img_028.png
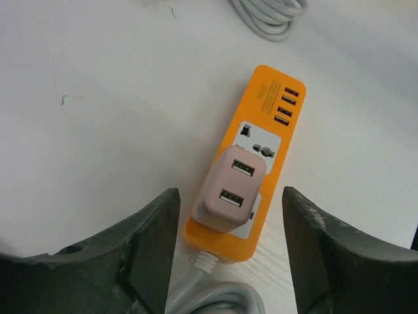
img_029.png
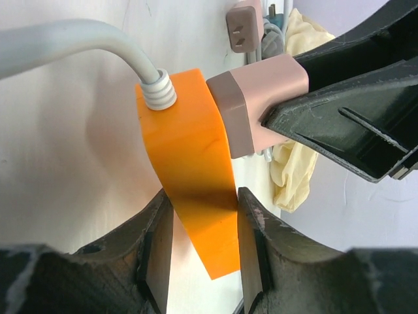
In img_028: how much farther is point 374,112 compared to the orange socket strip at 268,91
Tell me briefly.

It's 0.049 meters deeper.

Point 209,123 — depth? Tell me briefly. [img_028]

The camera is 0.244 meters from point 209,123.

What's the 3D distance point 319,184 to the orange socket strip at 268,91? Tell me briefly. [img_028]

Somewhere around 0.091 meters.

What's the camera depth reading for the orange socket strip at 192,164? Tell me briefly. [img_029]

Close to 0.112 meters.

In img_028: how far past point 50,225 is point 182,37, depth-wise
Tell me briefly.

Estimated 0.077 meters.

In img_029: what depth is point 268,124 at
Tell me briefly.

It's about 0.131 meters away.

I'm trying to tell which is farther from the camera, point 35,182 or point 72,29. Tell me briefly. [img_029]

Point 35,182 is further away.

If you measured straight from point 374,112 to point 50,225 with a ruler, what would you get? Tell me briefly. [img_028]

Looks like 0.304 meters.

